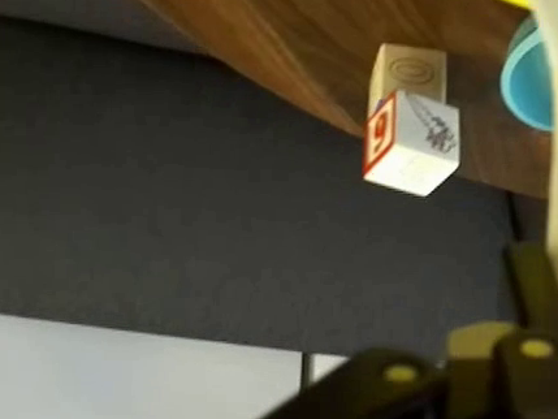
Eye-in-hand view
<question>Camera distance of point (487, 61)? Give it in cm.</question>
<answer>It's 42.5 cm away.</answer>
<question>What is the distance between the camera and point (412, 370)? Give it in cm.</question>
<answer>Roughly 11.9 cm.</answer>
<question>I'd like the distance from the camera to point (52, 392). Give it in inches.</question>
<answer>Roughly 63.6 in from the viewpoint.</answer>
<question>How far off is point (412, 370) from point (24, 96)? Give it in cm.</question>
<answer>Somewhere around 143.4 cm.</answer>
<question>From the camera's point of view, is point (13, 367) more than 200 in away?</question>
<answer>no</answer>
